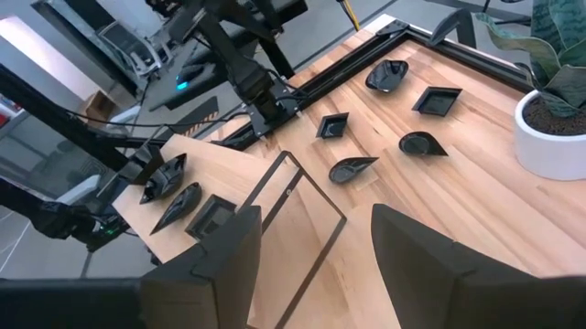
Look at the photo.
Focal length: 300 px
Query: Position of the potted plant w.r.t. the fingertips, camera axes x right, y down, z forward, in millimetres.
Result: (283, -81, 222)
